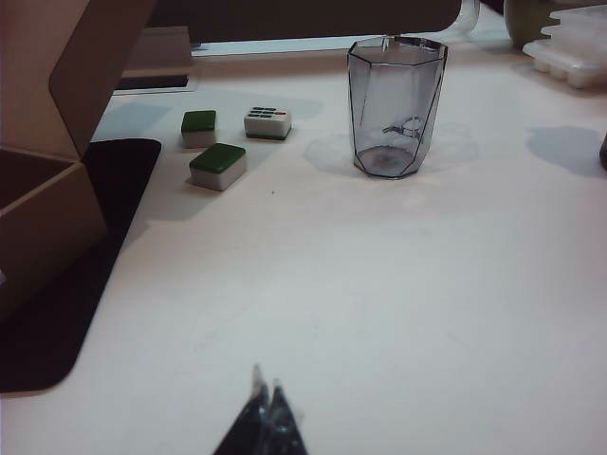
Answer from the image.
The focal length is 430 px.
I want to know how far the spot at pixel x=488, y=207 is from the camera. In m, please. Just the number.
Answer: 0.347
Which would the camera see as farther away: the spot at pixel x=592, y=135 or the spot at pixel x=249, y=261?
Answer: spot at pixel x=592, y=135
Compared with the spot at pixel x=380, y=102, is the spot at pixel x=151, y=362 farther from the camera?
Answer: No
Is distance camera to the spot at pixel x=254, y=81 smaller than 0.4 m?
Answer: No
What's the camera depth reading for the spot at pixel x=485, y=51? In m, please. Just the number.
Answer: 0.674
Estimate the real-world distance between the spot at pixel x=249, y=261 and the spot at pixel x=380, y=102. In m, please. Just the number.
Answer: 0.161
